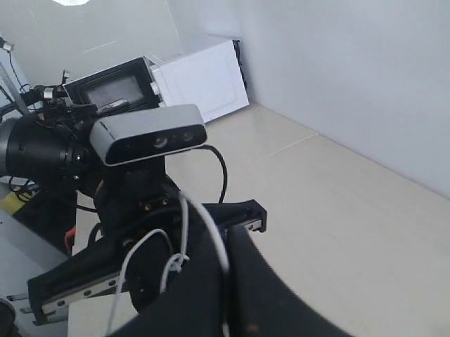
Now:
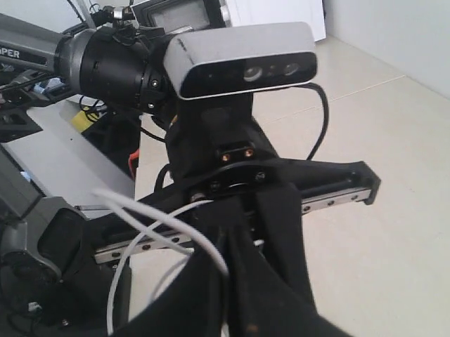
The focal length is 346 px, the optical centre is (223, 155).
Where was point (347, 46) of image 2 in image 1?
[268, 111]
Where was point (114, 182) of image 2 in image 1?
[50, 264]
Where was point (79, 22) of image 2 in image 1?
[8, 102]
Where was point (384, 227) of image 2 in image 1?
[310, 274]
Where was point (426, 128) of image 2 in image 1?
[337, 179]
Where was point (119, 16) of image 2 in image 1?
[49, 96]
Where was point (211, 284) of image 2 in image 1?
on the gripper
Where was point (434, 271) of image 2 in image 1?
[355, 310]
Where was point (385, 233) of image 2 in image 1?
[311, 280]
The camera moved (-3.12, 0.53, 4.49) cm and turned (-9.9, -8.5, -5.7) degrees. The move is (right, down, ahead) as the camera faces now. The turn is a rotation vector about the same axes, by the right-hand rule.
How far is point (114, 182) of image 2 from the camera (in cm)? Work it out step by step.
Match in image 1: (50, 264)
Lens distortion: small
Without the rotation = (50, 264) rotated by (9.9, 8.5, 5.7) degrees = (109, 183)
Shift in x = 109 - 114 = -5 px, too small to triangulate
Depth ≈ 143.5 cm
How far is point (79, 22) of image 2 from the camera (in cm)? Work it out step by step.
Match in image 1: (8, 102)
Lens distortion: small
Without the rotation = (8, 102) rotated by (9.9, 8.5, 5.7) degrees = (75, 27)
Shift in y = 27 - 22 = 5 px, too small to triangulate
Depth ≈ 155.5 cm
